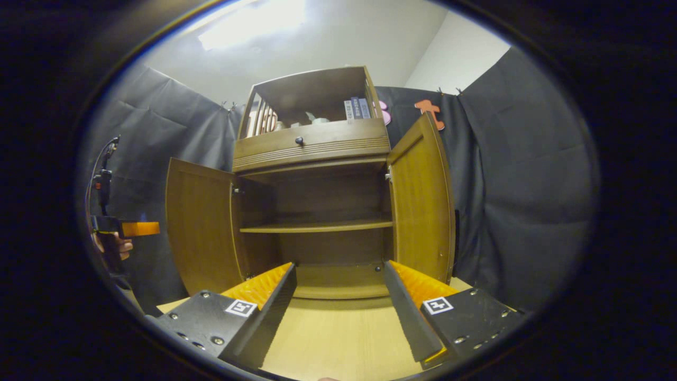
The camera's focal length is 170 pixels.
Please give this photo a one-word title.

Cupboard

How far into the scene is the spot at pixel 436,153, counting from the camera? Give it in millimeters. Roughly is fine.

216 millimeters

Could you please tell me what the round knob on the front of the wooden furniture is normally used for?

Pulling it open

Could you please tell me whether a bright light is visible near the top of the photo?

Yes, there is.

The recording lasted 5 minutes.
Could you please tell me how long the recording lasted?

5 minutes

